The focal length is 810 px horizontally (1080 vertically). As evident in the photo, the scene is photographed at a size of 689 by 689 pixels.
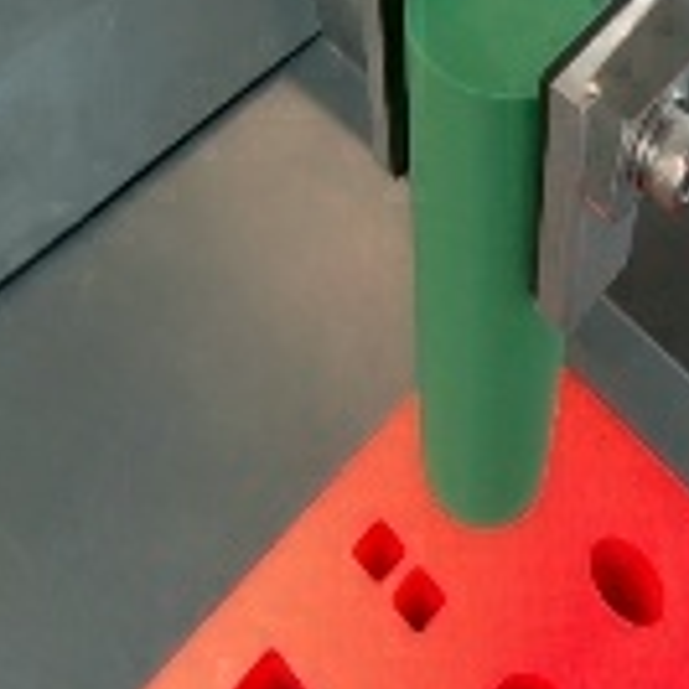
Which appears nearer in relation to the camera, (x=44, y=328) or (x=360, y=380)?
(x=360, y=380)

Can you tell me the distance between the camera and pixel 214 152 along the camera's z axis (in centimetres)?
55.7

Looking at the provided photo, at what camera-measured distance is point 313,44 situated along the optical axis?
60.0 centimetres

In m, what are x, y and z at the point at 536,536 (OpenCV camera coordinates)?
(0.088, 0.066, 0.360)

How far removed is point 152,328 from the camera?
493 millimetres

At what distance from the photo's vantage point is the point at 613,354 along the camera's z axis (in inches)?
18.05

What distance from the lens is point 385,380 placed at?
465 millimetres

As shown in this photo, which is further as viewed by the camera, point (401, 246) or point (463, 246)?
point (401, 246)

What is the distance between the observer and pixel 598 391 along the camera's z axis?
17.64 inches

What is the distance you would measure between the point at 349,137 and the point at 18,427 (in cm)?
24.5

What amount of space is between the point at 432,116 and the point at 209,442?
35.0 centimetres

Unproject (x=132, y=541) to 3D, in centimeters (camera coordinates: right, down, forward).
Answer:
(-10.8, 7.6, 43.3)

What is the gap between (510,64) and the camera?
0.12 metres

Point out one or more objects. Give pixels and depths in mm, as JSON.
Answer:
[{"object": "peg", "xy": [494, 277], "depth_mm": 135}]

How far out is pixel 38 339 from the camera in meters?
0.49

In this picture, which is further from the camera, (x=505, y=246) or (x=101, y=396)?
(x=101, y=396)

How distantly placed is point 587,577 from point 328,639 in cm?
11.6

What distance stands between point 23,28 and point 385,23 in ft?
1.46
